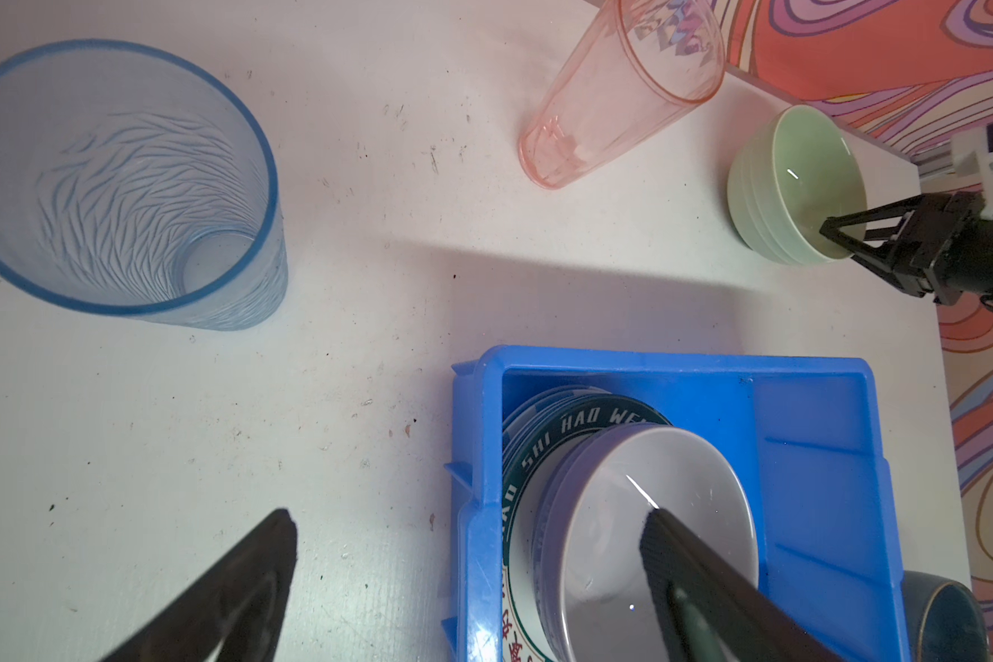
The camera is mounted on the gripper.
**Question:** How much lateral travel brings the tool tip in line with the bright blue plastic bin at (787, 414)?
**Answer:** right by 31.5 cm

**Question:** If the gripper moves 10 cm in the direction it points, is it still short of the bright blue plastic bin, or not? Return a boolean.
**Answer:** true

